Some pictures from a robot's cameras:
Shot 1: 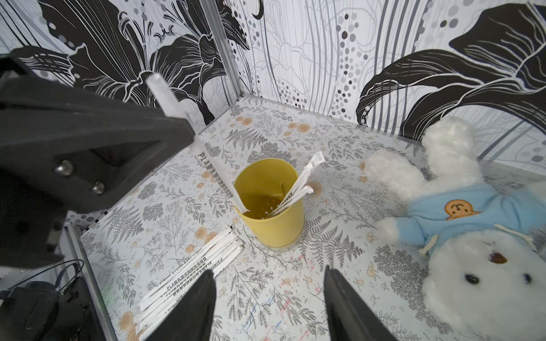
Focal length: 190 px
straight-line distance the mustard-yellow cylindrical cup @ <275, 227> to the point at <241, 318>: 7.2 in
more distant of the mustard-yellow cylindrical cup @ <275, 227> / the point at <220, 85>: the point at <220, 85>
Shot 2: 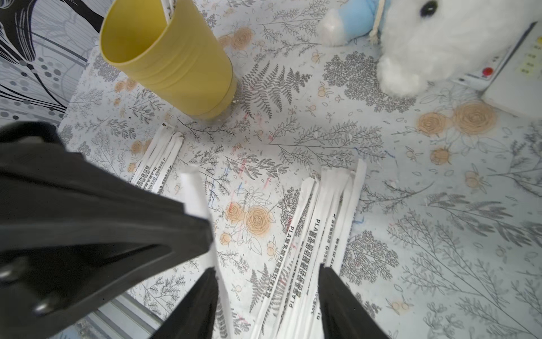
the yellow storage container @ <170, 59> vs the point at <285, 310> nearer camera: the yellow storage container @ <170, 59>
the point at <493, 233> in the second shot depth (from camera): 7.7 in
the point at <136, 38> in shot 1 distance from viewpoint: 21.4 in
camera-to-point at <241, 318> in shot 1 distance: 13.6 in
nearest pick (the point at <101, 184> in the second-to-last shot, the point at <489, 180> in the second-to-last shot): the point at <101, 184> in the second-to-last shot
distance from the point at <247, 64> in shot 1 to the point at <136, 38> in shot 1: 14.0 in
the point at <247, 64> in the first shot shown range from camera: 29.1 in
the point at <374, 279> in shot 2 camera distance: 8.6 in
